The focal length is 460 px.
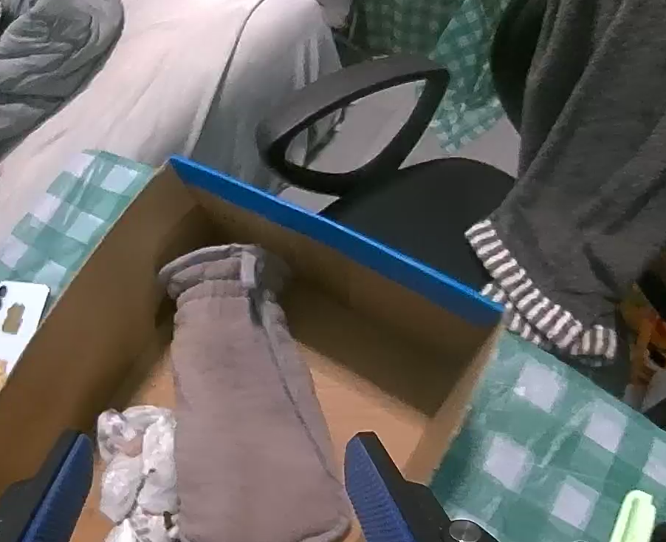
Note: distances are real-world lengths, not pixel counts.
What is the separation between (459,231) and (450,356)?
363 millimetres

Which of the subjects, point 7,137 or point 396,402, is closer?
point 396,402

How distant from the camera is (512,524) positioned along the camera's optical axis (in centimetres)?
26.7

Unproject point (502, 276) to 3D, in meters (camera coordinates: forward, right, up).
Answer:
(0.575, 0.226, -0.003)

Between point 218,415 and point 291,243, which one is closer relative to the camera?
point 218,415

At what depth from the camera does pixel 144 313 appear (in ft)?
1.05

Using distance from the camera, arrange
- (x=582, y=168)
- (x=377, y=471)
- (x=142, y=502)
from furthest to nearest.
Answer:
(x=582, y=168) > (x=142, y=502) > (x=377, y=471)

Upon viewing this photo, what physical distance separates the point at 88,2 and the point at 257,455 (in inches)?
44.33

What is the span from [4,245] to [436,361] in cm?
43.6

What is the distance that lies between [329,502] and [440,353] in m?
0.12

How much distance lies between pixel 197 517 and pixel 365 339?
6.63 inches

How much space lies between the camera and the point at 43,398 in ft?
0.81

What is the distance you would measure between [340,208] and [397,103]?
90.2 centimetres

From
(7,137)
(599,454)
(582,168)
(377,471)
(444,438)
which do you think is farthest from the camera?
(7,137)

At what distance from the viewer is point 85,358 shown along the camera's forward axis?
0.898ft

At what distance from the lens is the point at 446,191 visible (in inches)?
25.74

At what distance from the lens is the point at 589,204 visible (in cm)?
51.4

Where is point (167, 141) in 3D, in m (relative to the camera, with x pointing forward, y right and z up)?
(0.832, -0.313, 0.262)

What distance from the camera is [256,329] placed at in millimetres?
291

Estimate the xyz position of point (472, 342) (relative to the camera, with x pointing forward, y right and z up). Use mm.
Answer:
(253, 82, -38)

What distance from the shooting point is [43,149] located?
803 mm

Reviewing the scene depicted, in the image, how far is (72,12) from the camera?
0.77 meters

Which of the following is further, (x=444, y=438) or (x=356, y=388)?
(x=356, y=388)
